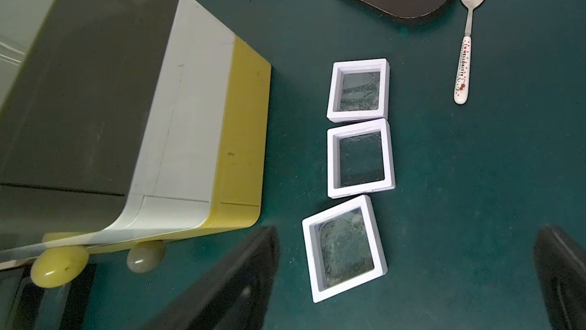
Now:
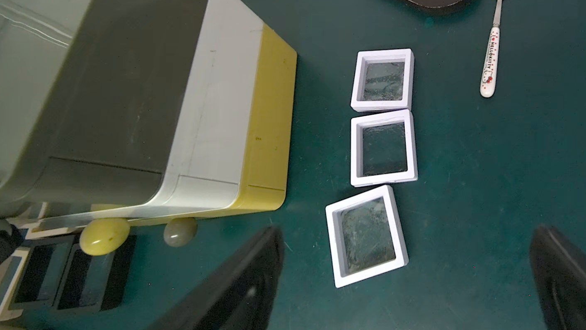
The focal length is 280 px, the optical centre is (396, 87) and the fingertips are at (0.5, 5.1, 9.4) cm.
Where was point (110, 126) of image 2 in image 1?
[66, 147]
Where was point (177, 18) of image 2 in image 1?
[142, 32]
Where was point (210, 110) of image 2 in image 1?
[178, 126]
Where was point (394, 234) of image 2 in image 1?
[372, 244]
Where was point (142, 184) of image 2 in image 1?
[102, 207]
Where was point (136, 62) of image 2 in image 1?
[96, 79]
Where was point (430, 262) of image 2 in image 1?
[409, 269]
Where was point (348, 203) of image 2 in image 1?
[325, 215]
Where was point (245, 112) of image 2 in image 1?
[216, 127]
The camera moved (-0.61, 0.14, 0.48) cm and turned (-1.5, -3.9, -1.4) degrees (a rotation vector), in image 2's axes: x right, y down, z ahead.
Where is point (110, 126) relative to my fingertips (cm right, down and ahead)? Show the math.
In image 1: (66, 147)
Lens distortion: small
Corrected for the turn = (66, 147) rotated by (1.5, 3.9, 1.4) degrees = (108, 128)
Shift in x = 108 - 110 = -2 px, too small to triangulate
Depth by eye ≈ 16.8 cm
Right of the camera ≈ -17.3 cm
Down from the camera ≈ 2.2 cm
Offset = (right, down, depth) - fingertips = (-17.3, 2.2, 16.8) - (0.5, 5.1, 9.4) = (-17.8, -2.9, 7.4) cm
Would the fingertips close on that exact spot? no
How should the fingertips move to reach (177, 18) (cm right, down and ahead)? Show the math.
In image 1: (142, 32)
Lens distortion: small
Corrected for the turn = (142, 32) rotated by (1.5, 3.9, 1.4) degrees = (175, 22)
Shift in y = 22 - 18 = 4 px, too small to triangulate
Depth by eye ≈ 21.9 cm
Right of the camera ≈ -17.2 cm
Down from the camera ≈ -5.0 cm
Offset = (right, down, depth) - fingertips = (-17.2, -5.0, 21.9) - (0.5, 5.1, 9.4) = (-17.7, -10.1, 12.5) cm
Would the fingertips close on that exact spot? no
